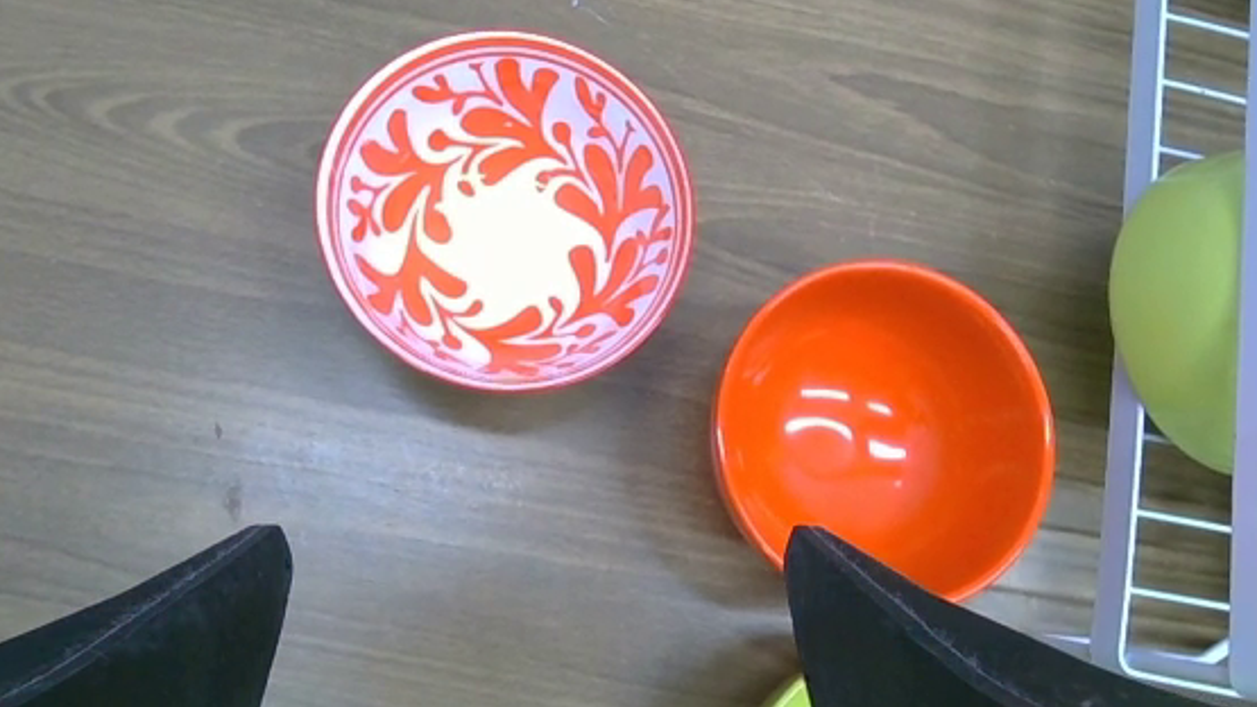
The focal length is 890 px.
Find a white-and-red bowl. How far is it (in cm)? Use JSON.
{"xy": [506, 207], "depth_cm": 31.2}
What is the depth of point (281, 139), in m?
0.32
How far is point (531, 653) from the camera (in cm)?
30.8
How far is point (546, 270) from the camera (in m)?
0.31
